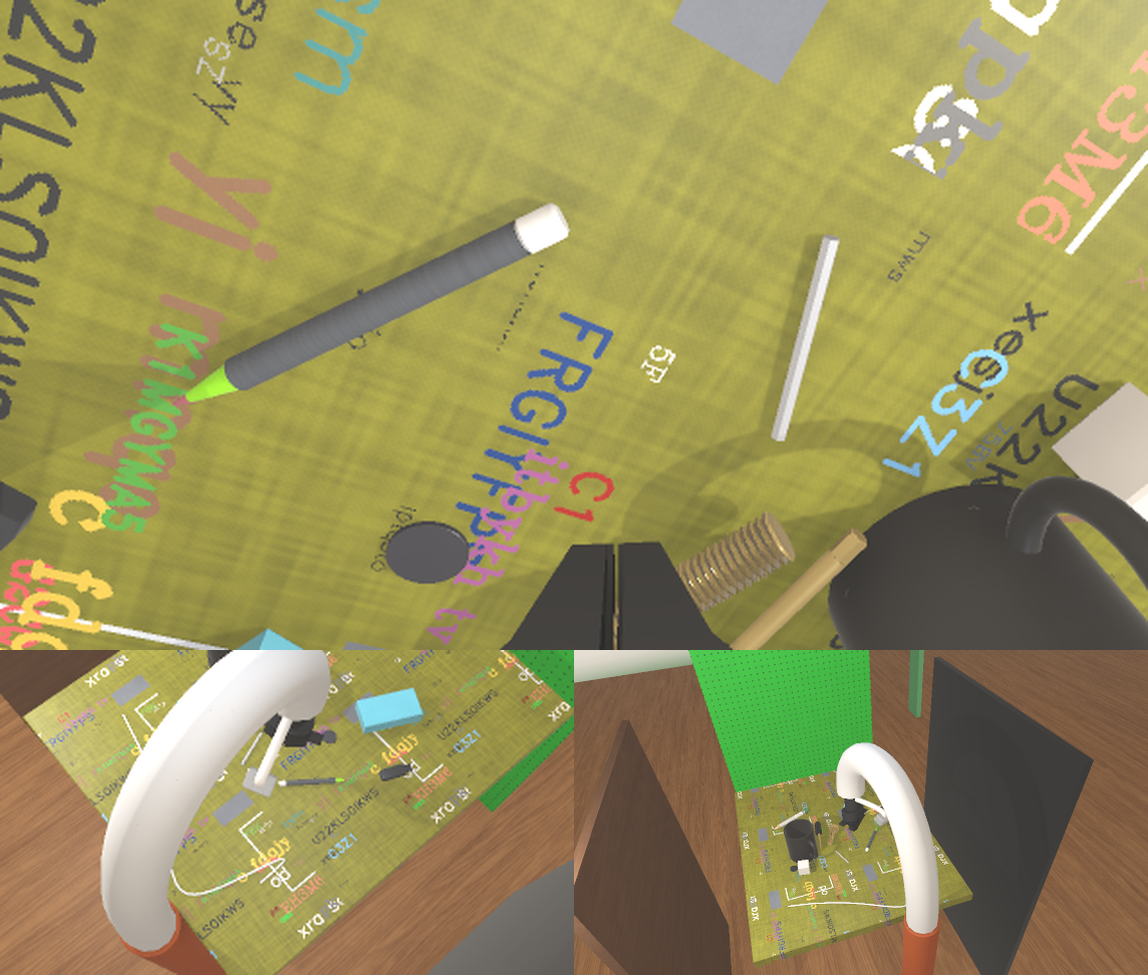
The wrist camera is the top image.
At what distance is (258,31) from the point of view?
0.151 metres

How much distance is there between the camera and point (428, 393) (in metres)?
0.197

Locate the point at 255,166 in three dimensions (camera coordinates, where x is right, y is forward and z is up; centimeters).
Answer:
(-7.0, 16.5, 3.6)

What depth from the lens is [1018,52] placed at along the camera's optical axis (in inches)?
6.07

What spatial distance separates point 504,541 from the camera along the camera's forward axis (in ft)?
0.740

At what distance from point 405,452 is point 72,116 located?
10.9cm

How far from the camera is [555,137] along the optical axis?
163mm

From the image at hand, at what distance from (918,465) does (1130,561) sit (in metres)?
0.066

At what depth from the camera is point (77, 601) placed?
230mm

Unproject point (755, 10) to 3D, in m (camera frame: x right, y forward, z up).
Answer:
(0.041, 0.149, 0.069)

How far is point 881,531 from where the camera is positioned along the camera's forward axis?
225 millimetres

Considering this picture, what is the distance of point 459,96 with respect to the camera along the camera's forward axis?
0.158 meters

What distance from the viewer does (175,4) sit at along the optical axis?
0.148 meters

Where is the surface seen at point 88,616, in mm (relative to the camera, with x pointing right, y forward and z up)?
(-140, 233, -84)
